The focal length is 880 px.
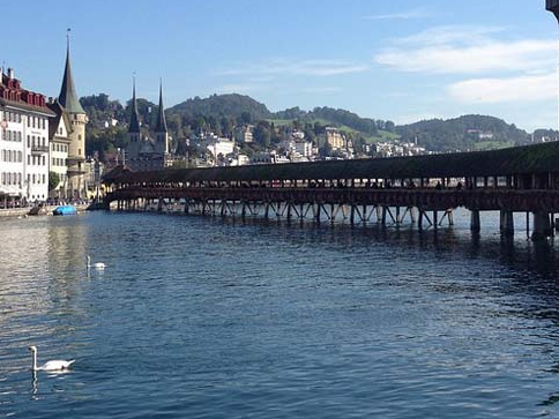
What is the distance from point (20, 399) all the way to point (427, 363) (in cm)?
1033

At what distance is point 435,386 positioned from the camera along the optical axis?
21.1 metres

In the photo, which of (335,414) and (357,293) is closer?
(335,414)

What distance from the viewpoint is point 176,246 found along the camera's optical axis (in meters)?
67.2

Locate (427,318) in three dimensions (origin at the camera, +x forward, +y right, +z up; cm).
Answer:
(3109, 522, -380)

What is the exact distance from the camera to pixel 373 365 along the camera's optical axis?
23353 mm

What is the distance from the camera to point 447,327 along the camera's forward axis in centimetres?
2920

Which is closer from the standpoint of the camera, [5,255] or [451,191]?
[5,255]

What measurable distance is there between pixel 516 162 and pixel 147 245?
28.6 m

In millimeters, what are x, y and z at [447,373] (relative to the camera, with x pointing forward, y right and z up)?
(22381, 4244, -4128)

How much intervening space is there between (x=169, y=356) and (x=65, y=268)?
26040 millimetres

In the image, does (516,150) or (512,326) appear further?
(516,150)

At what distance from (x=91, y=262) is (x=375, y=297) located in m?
22.4

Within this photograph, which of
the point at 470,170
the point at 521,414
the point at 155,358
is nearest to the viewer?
the point at 521,414

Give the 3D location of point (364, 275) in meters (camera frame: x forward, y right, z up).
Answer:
(44.99, 4.33, -3.34)

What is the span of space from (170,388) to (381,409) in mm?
5187

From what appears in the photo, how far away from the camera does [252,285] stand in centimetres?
4115

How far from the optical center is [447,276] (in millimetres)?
44527

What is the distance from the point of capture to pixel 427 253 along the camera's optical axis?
193ft

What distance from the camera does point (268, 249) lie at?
62952 mm

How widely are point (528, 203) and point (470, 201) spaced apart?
10.3m

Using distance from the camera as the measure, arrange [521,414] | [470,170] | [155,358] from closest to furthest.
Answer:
1. [521,414]
2. [155,358]
3. [470,170]

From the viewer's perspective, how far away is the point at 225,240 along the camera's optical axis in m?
74.0
